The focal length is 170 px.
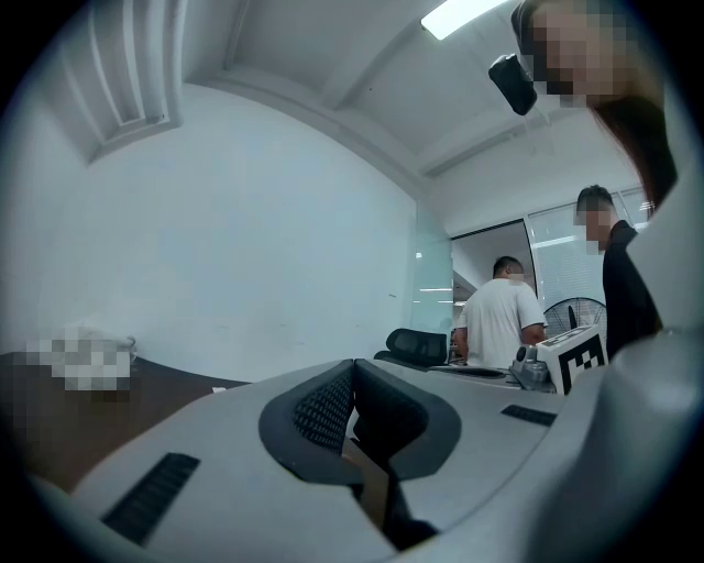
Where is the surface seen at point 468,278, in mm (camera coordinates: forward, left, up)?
(3106, -2406, 41)

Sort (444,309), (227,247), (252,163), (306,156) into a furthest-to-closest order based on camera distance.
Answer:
(444,309) → (306,156) → (252,163) → (227,247)

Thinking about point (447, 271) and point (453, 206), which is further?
point (453, 206)

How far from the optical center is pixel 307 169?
109.5cm

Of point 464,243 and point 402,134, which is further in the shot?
point 464,243

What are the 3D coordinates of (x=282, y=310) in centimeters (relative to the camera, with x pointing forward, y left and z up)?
(89.0, 40.6, -17.0)

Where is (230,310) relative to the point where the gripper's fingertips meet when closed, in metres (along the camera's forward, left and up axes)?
(0.625, 0.643, -0.101)

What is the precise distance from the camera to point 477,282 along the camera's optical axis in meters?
3.478

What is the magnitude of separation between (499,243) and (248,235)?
331.2 cm

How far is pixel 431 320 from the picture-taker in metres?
1.725

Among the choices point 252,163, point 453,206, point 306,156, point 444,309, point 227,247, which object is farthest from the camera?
point 453,206

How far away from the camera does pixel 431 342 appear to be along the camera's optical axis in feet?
2.898

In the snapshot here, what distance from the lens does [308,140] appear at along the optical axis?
113.5cm

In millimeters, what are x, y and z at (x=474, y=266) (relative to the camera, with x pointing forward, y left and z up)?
(3257, -2716, 317)

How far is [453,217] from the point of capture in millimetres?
2329

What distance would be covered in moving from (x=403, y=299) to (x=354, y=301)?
0.561m

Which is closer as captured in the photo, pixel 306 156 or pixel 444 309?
pixel 306 156

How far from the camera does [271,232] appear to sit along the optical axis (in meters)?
0.906

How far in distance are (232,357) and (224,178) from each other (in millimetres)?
1034

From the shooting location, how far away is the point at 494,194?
1848 millimetres

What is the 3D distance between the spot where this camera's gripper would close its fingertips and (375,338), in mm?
1237

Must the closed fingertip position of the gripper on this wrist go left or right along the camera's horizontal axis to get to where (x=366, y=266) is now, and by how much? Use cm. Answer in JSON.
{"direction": "right", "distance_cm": 9.5}

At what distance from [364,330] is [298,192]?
1097mm

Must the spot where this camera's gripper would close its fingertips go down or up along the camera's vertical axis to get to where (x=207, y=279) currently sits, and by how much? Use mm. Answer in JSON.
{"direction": "up", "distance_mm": 58}

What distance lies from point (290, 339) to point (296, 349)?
0.069 m

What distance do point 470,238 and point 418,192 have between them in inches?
45.78

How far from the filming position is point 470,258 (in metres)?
2.993
